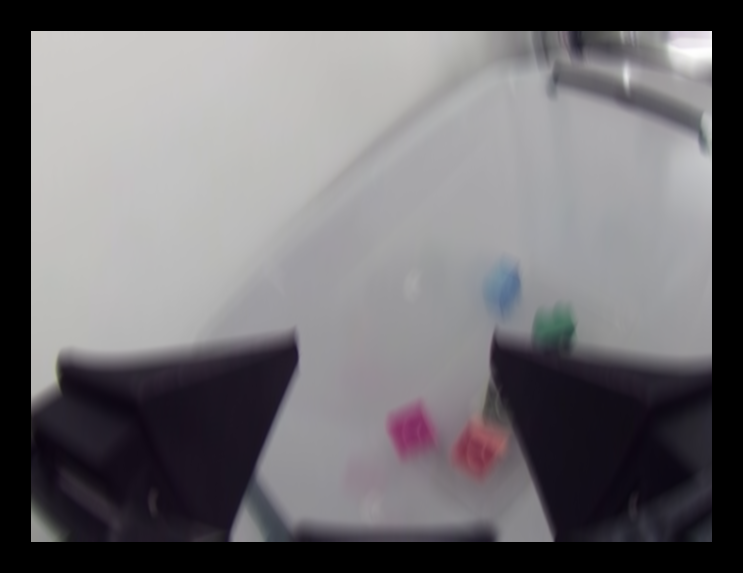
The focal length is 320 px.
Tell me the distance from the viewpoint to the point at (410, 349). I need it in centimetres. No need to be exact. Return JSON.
{"estimate_cm": 30}

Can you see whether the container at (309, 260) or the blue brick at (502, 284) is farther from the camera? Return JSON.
{"estimate": "container"}

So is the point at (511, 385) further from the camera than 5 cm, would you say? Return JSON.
{"estimate": true}

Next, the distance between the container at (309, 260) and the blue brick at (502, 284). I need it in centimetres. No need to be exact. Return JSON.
{"estimate_cm": 29}

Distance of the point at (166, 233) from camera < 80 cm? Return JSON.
{"estimate": true}

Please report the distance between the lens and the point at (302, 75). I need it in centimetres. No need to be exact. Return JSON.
{"estimate_cm": 45}

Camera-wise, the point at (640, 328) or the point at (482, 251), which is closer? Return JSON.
{"estimate": "point at (640, 328)"}

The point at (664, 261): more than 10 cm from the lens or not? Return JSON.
{"estimate": true}

